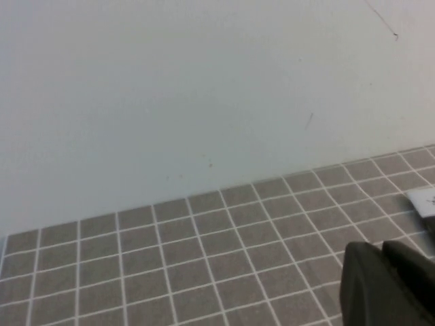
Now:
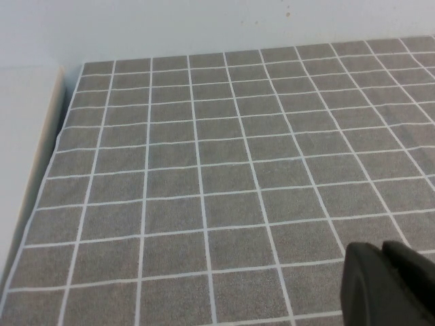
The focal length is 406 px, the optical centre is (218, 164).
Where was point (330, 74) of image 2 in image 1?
[256, 223]
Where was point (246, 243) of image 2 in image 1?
out of view
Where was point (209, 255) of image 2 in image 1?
out of view
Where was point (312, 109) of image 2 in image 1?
[243, 273]
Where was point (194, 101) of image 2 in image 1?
[126, 276]
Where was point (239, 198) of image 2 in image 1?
out of view
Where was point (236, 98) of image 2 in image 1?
[169, 267]
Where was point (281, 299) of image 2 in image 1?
out of view
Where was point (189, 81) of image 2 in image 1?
[120, 248]
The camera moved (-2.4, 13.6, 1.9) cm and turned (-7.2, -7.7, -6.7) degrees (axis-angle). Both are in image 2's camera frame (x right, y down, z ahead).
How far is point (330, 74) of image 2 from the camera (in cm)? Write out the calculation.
Match in image 1: (256, 223)
Lens distortion: small
Without the rotation = (256, 223) rotated by (7.2, 7.7, 6.7) degrees = (307, 180)
Shift in y = 180 − 74 = 106 px
Pixels from centre = 180 − 164 = 16 px
Depth = (focal length × move down − pixels from centre × move ahead) / shift = (406 × 13.6 − 16 × 1.9) / 106 = (5521.6 − 30.4) / 106 = 5491.2 / 106 = 51.8 cm
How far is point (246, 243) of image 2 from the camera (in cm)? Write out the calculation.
Match in image 1: out of view, so can't triangulate
Depth by eye ≈ 31.9 cm
